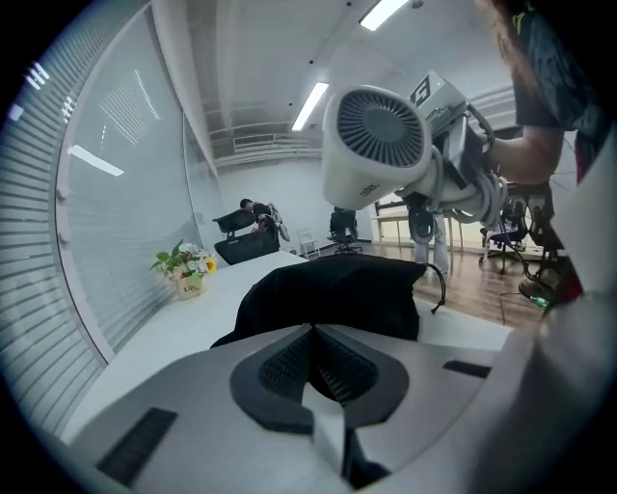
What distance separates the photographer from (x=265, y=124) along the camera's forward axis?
2.483 m

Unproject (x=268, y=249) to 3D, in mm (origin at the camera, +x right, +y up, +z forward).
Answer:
(-326, -9, 1104)

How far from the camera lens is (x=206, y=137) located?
6.362ft

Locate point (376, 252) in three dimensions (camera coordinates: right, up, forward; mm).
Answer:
(1465, -88, 3038)

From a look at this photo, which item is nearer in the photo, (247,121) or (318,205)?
(247,121)

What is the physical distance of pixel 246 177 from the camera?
123.69 inches

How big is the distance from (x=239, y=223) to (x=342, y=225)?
2225 millimetres

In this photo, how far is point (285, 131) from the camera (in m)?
2.879

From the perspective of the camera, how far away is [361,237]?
4.061 meters

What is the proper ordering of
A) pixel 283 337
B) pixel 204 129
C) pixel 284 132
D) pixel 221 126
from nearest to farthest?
pixel 283 337, pixel 204 129, pixel 221 126, pixel 284 132

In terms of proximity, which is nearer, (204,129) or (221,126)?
(204,129)

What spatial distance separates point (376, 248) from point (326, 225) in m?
1.535

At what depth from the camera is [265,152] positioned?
2.844 metres

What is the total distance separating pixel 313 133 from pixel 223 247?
357.5cm

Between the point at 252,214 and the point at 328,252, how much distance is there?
115.50 inches

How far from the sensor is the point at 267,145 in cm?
278.5

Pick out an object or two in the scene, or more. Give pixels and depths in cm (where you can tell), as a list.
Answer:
- small flower pot (188, 271): 40.1 cm
- bag (334, 295)

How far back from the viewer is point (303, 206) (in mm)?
3768
